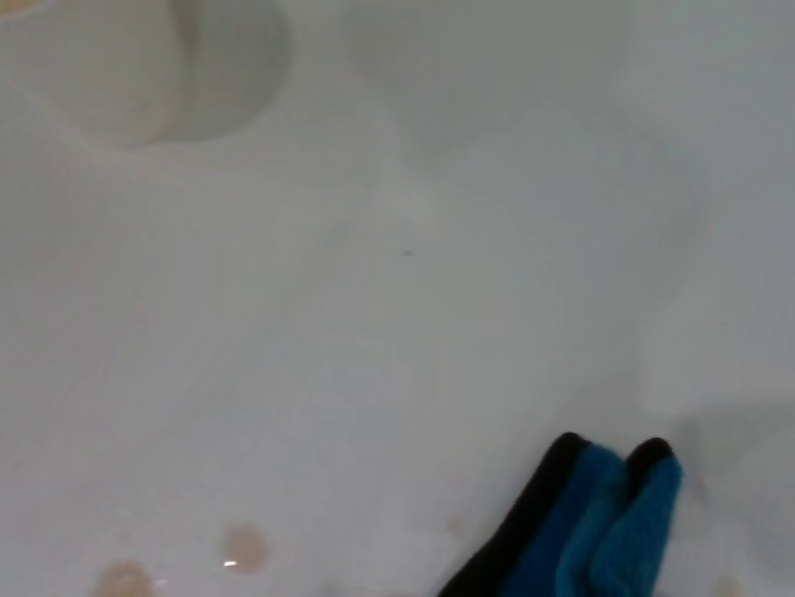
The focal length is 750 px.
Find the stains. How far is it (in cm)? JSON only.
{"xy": [245, 547], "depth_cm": 23.0}
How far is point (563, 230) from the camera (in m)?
0.252
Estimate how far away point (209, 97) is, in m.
0.270
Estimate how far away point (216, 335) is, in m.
0.249
